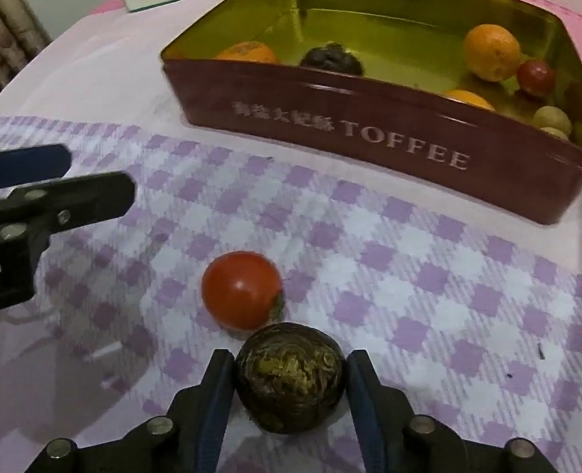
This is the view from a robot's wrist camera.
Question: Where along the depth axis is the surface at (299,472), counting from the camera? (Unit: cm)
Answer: 10.6

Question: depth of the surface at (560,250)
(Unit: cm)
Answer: 13.0

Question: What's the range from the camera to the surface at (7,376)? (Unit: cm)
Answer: 13.9

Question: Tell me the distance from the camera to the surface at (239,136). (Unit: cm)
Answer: 19.4

